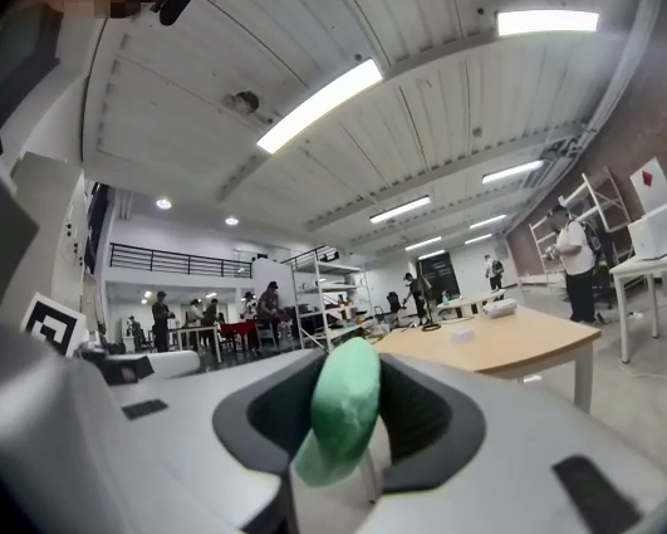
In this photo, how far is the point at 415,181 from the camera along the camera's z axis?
9.506 ft

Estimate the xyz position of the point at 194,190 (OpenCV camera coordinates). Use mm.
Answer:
(-2091, -1103, 2390)

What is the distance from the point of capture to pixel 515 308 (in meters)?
0.859

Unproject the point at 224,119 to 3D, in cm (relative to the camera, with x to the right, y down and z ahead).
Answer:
(-114.5, -146.3, 149.8)

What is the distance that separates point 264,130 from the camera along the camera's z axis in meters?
1.731

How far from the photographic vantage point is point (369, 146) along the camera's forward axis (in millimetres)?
2200

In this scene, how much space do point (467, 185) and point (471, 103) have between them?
89.67 inches

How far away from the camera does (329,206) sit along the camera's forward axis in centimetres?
362.5

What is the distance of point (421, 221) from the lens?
4.558 metres

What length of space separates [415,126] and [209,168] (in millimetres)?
2691

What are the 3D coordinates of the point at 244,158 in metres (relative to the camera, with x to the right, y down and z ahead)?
(-1.139, -1.330, 2.080)

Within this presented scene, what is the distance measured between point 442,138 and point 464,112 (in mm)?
486

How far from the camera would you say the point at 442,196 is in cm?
377.1

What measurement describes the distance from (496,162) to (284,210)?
4213 millimetres

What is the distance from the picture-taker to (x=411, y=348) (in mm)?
946

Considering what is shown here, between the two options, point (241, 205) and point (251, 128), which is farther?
point (241, 205)

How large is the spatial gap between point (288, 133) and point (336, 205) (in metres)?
2.219

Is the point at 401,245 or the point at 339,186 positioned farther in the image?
the point at 401,245

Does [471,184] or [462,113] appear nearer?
[462,113]

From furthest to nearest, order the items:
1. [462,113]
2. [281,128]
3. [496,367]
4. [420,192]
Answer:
1. [420,192]
2. [462,113]
3. [281,128]
4. [496,367]

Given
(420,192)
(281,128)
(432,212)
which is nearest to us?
(281,128)

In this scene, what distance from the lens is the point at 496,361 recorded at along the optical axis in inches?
18.35

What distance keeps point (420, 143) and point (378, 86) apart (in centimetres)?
129.3
